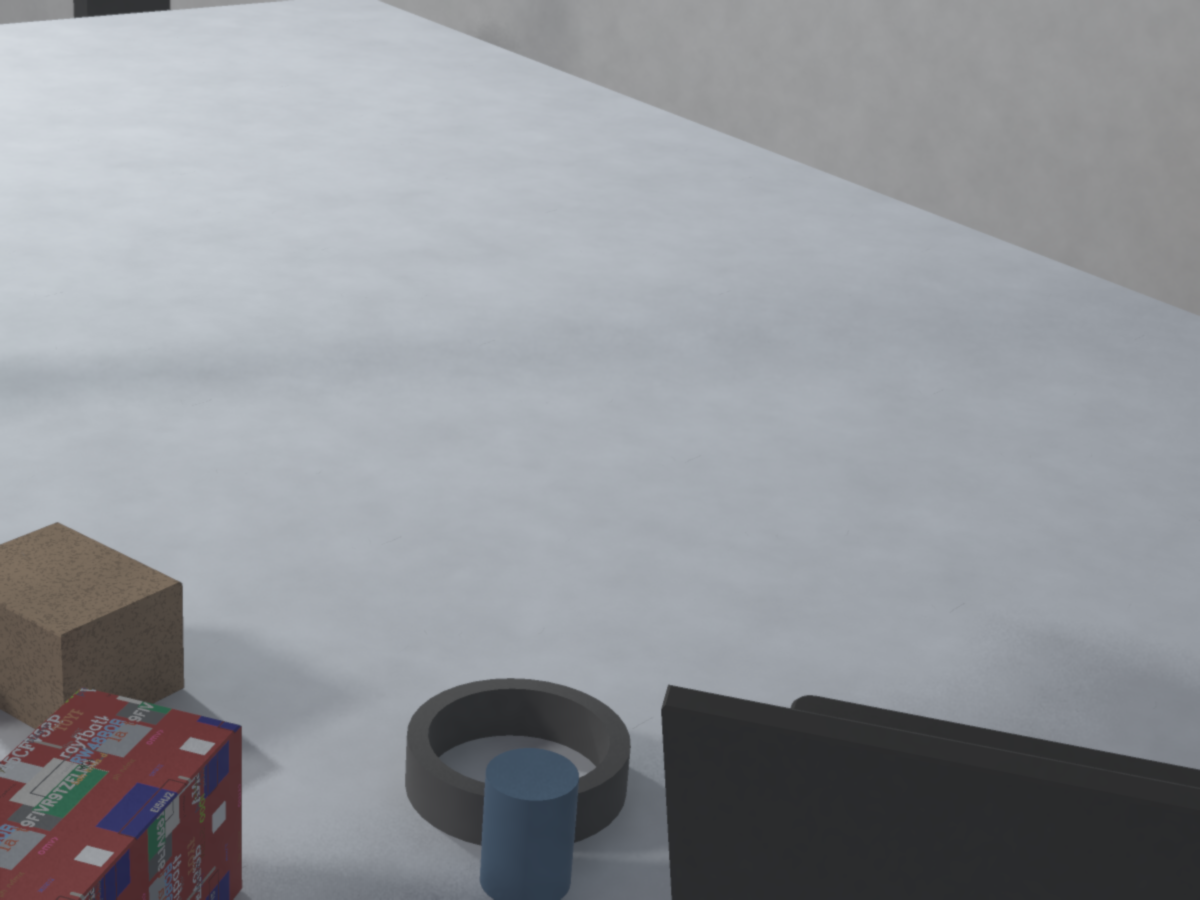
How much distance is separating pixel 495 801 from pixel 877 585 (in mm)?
339

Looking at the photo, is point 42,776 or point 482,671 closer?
point 42,776

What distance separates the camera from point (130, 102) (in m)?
1.778

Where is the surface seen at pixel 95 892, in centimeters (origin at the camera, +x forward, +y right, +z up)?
(64.9, -16.3, -14.3)

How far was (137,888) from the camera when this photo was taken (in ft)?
2.229

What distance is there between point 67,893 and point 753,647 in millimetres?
411

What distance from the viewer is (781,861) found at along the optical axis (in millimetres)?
575

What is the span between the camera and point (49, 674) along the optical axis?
84.0cm

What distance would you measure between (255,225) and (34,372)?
31.7cm

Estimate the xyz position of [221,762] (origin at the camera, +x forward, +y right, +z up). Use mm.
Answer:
(728, -137, -113)

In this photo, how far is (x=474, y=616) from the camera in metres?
0.978

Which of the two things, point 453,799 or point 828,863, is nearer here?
point 828,863

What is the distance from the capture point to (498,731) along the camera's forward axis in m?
0.881

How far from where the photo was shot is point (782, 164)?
174.5cm

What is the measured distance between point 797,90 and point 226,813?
263.2cm

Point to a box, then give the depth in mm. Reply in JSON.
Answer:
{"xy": [83, 624], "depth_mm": 836}

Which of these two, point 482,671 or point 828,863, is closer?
point 828,863

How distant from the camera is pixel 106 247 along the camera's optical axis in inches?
56.15
